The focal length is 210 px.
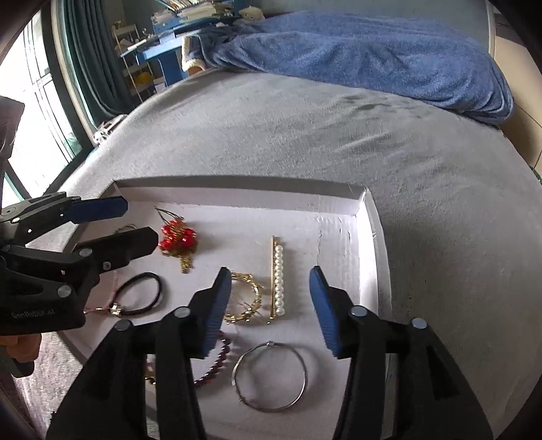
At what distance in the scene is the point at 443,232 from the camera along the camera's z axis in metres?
0.160

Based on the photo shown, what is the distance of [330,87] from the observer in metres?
0.482

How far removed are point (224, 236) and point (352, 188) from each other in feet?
0.379

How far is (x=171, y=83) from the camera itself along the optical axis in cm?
134.6

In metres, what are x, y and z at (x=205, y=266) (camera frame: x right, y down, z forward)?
(-0.052, 0.037, 0.163)

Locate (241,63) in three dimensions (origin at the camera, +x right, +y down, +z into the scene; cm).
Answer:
(-10.7, -62.8, 64.6)

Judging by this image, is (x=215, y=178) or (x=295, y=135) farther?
(x=295, y=135)

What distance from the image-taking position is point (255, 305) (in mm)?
132

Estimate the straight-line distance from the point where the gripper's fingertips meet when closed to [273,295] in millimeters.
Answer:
19

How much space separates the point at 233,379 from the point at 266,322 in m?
0.047

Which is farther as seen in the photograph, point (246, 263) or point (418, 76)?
point (418, 76)

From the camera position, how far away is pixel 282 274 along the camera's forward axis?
15.0 centimetres

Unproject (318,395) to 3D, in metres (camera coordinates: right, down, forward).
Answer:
(0.031, 0.108, 0.093)

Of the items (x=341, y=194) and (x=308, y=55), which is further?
(x=308, y=55)

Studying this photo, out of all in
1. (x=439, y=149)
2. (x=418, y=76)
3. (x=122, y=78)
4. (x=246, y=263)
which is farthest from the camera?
(x=122, y=78)

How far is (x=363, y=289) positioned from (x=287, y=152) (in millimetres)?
198

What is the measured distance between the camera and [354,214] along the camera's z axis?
0.172 meters

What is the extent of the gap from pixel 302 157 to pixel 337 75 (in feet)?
1.823

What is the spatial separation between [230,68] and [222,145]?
63.7cm

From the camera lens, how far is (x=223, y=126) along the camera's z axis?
1.108 feet

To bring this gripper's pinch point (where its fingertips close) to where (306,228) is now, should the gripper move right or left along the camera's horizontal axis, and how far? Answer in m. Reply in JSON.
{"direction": "right", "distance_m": 0.031}

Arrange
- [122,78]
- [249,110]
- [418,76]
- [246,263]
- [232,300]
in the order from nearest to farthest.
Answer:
1. [232,300]
2. [246,263]
3. [249,110]
4. [418,76]
5. [122,78]

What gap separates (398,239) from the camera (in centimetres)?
16.4

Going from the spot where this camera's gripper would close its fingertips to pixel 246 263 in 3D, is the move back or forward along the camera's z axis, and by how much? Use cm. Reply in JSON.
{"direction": "forward", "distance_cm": 3.2}

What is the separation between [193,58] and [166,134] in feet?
1.933

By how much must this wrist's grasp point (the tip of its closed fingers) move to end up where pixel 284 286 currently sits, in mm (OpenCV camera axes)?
(11, 10, 17)

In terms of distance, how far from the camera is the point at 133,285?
0.155 m
